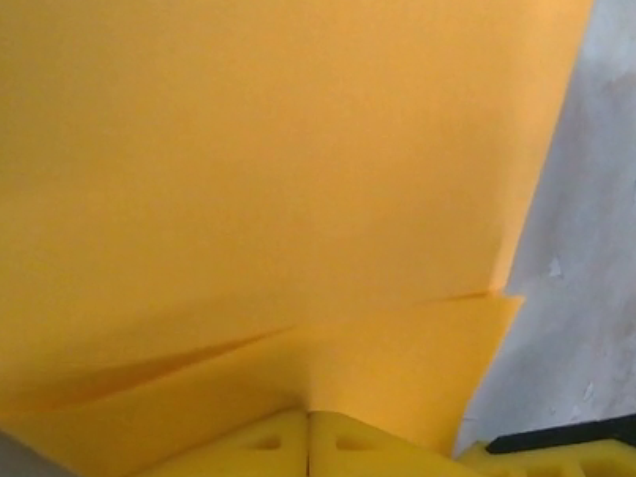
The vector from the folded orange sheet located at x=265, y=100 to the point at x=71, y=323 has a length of 0.032 metres.
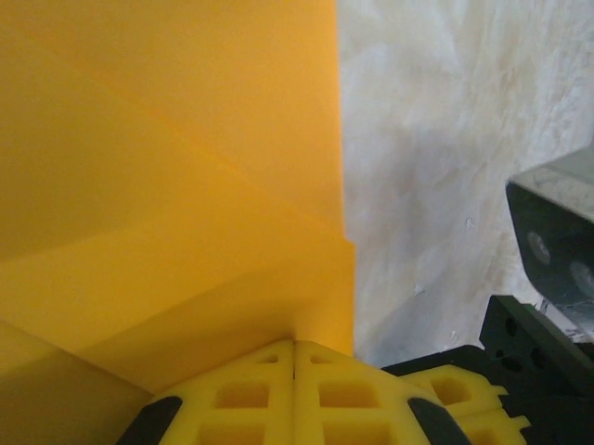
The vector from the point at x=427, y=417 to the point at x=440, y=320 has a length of 0.141 metres.
